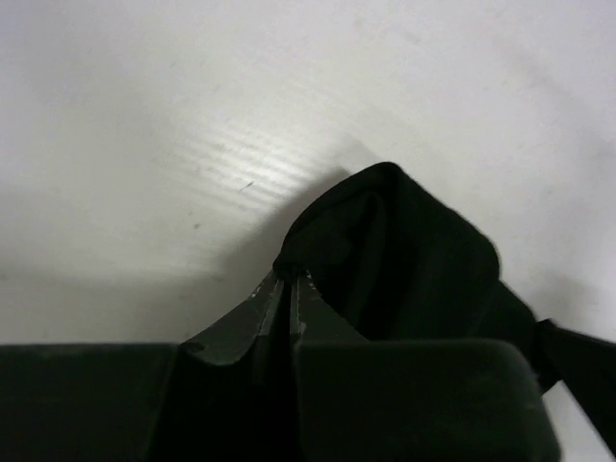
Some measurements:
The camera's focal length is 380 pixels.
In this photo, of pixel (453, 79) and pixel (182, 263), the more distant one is pixel (453, 79).
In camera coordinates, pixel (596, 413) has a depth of 209 millimeters.
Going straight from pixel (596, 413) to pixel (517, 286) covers 79 millimeters.
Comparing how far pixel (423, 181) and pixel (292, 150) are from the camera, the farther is pixel (423, 181).
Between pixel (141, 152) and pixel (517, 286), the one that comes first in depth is pixel (141, 152).
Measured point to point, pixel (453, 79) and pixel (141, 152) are 162 millimeters apart.
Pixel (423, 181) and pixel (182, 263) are 128 millimeters apart.
